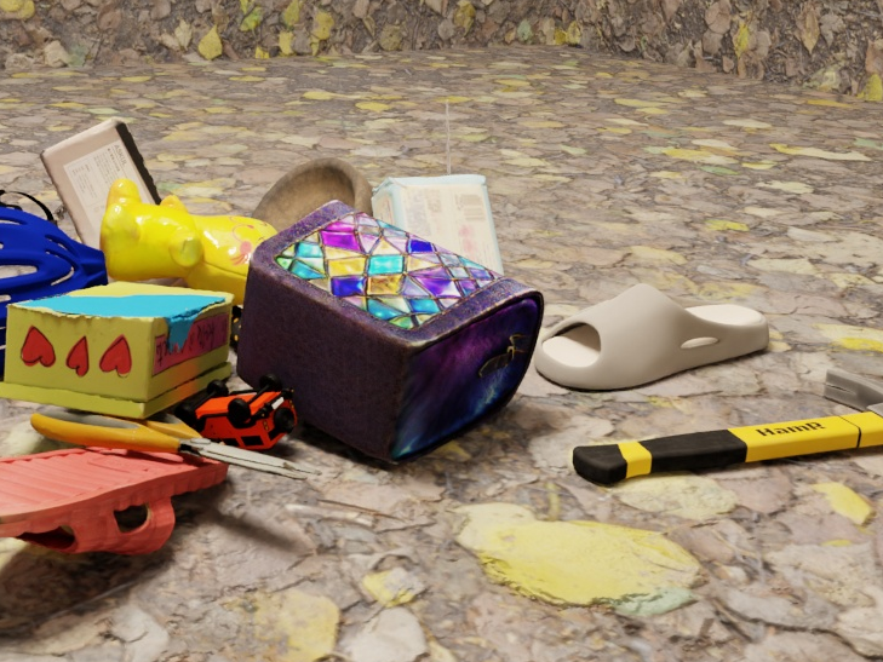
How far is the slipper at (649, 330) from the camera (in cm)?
105.6
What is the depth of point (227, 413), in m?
0.845
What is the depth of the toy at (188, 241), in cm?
106.7
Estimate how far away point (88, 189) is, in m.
1.093
